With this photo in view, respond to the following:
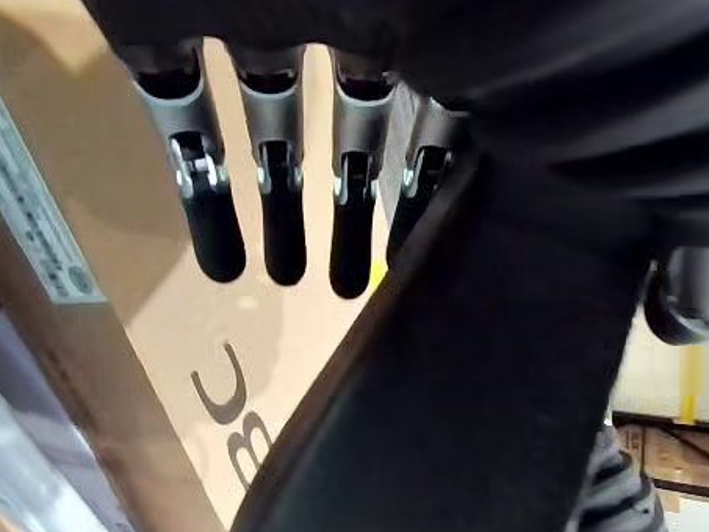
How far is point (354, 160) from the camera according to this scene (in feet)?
0.43

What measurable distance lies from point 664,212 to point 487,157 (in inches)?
1.35

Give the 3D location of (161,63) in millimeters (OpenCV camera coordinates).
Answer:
(-37, -38, 95)

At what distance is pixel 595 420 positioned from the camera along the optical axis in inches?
3.37

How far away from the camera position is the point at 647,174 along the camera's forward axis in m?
0.07

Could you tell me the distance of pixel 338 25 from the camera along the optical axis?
0.07m

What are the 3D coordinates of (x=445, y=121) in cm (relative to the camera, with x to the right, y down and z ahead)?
(2.1, -3.3, 11.7)

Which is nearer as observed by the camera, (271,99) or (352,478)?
(352,478)

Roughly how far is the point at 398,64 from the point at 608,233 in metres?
0.06

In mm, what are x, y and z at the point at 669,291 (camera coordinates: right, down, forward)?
(70, 6, 112)

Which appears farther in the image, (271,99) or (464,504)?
(271,99)

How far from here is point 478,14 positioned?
5.9cm

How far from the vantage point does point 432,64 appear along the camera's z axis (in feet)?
0.22

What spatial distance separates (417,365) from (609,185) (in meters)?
0.04

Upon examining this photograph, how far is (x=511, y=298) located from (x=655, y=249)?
34 millimetres

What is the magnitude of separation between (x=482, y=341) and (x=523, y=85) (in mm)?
47

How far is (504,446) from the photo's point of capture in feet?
0.27

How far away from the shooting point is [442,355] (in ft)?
0.30

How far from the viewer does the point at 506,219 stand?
0.336ft

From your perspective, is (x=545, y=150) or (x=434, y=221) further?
(x=434, y=221)
